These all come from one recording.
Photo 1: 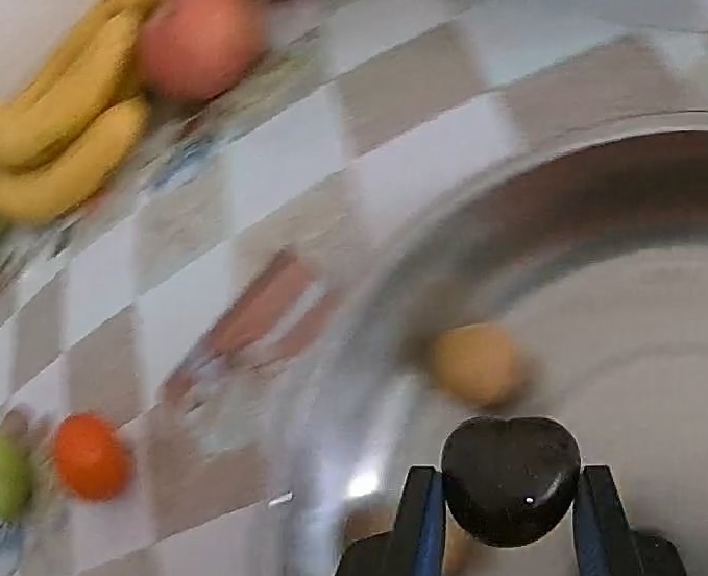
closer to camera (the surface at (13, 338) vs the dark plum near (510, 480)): The dark plum near (510, 480)
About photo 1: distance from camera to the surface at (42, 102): 14.5 inches
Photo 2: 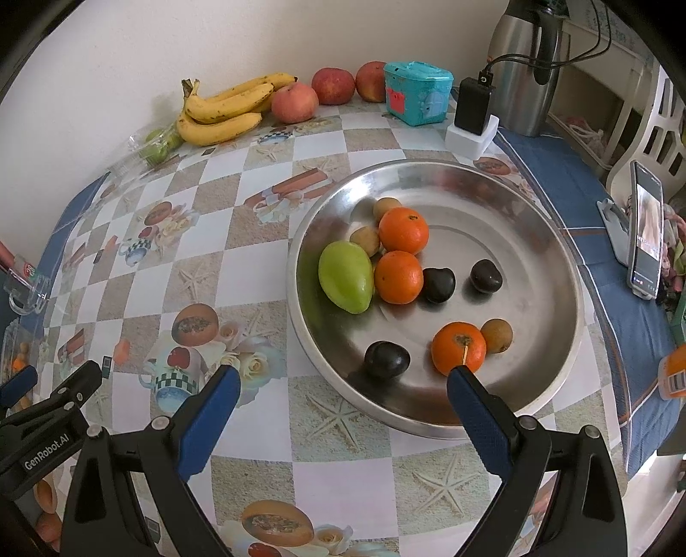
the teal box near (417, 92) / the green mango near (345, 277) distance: 11.1 inches
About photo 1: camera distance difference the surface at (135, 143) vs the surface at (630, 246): 8.4 inches
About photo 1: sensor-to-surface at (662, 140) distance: 6.5 inches
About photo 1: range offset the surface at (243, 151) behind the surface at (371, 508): 5.0 inches
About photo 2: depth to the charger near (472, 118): 9.0 inches
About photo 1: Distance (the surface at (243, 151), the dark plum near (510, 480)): 9.8 inches
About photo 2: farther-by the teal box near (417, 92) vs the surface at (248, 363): 2.8 inches
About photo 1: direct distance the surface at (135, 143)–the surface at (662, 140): 13.1 inches
